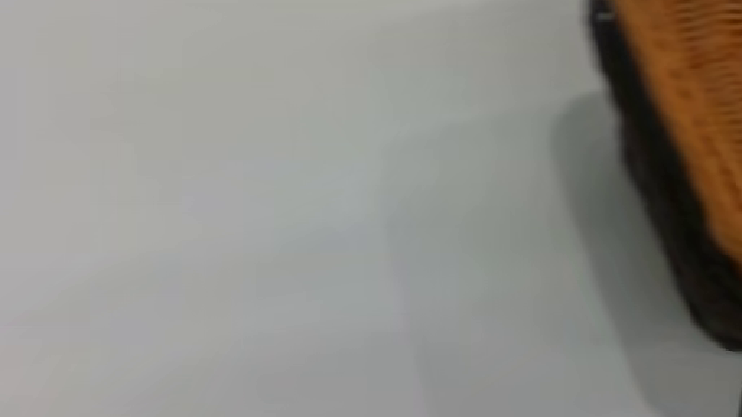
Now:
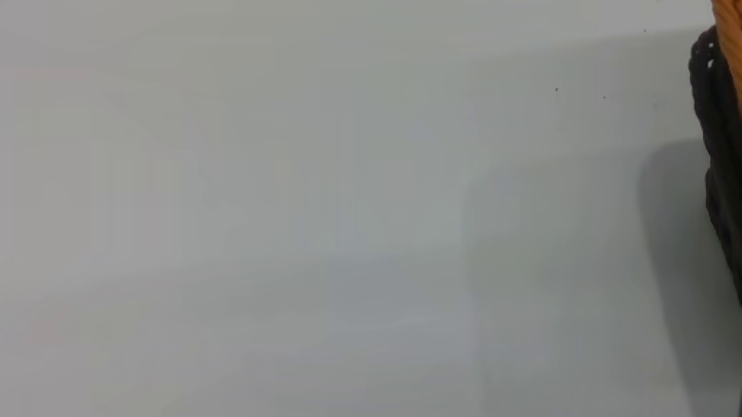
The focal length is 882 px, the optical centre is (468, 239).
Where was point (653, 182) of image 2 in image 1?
[563, 144]
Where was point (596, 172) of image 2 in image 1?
[506, 141]
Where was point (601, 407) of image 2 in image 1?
[539, 383]
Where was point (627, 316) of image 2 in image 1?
[554, 286]
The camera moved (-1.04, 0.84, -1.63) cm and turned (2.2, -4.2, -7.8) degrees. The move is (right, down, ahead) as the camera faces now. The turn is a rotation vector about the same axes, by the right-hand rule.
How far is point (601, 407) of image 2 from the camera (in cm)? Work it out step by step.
Same point in image 1: (539, 383)
Lens distortion: small
Without the rotation = (539, 383) rotated by (-2.2, 4.2, 7.8) degrees = (582, 432)
Disparity in y = 432 - 407 = 25 px
Pixels from centre = 432 - 239 = 193 px
Depth = (focal length * move down - pixels from centre * move ahead) / disparity = (882 * 0.84 - 193 * (-1.63)) / 25 = (740.88 - (-314.59)) / 25 = 1055.47 / 25 = 42.2 cm
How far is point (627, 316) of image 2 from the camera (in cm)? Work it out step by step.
Same point in image 1: (554, 286)
Lens distortion: small
Without the rotation = (554, 286) rotated by (-2.2, 4.2, 7.8) degrees = (610, 336)
Disparity in y = 336 - 316 = 20 px
Pixels from centre = 336 - 239 = 97 px
Depth = (focal length * move down - pixels from centre * move ahead) / disparity = (882 * 0.84 - 97 * (-1.63)) / 20 = (740.88 - (-158.11)) / 20 = 898.99 / 20 = 44.9 cm
